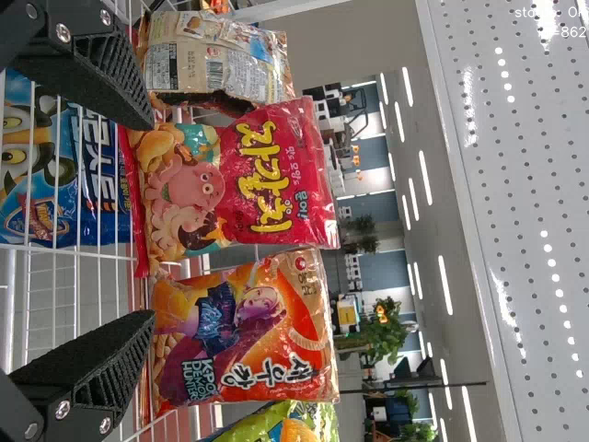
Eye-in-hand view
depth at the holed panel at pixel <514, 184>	15 inches
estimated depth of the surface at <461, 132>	16 inches
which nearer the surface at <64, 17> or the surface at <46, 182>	The surface at <64, 17>
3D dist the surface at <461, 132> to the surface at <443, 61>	4 inches
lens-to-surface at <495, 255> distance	15 inches
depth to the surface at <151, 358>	14 inches
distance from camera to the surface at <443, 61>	17 inches
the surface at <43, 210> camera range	15 inches
